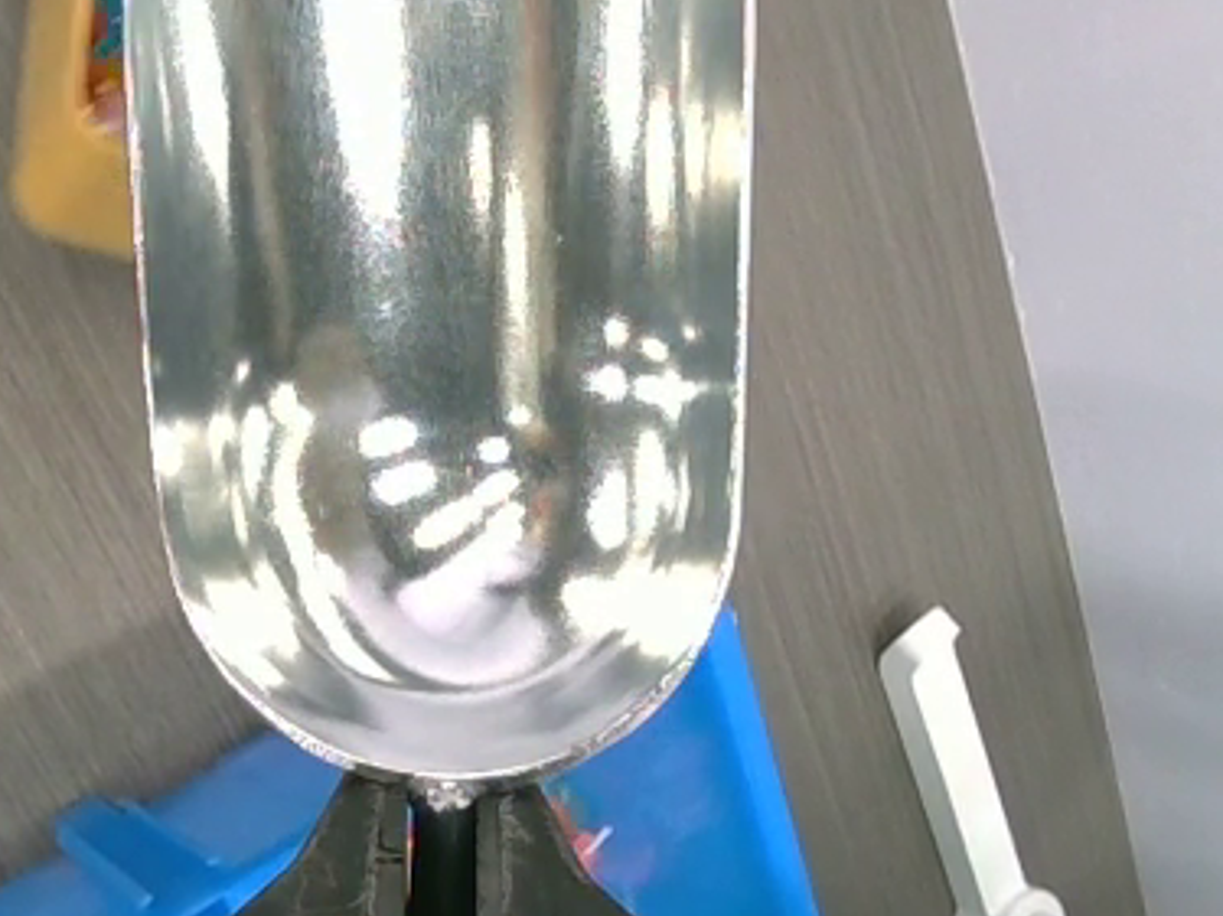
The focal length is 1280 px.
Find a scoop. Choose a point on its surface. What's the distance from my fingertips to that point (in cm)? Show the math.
Where the fingertips would meet: at (453, 792), depth: about 14.9 cm
Scoop: at (441, 86), depth: about 12.1 cm
Forward = object depth - fingertip depth = 12.1 - 14.9 = -2.8 cm
Right of the fingertips: about -0.1 cm
Down from the fingertips: about -7.0 cm
Distance = sqrt(forward^2 + right^2 + down^2) = sqrt((-2.8)^2 + (-0.1)^2 + (-7.0)^2) = 7.5 cm
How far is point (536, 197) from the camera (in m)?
0.124
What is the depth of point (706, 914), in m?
0.430
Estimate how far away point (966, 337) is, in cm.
57.9
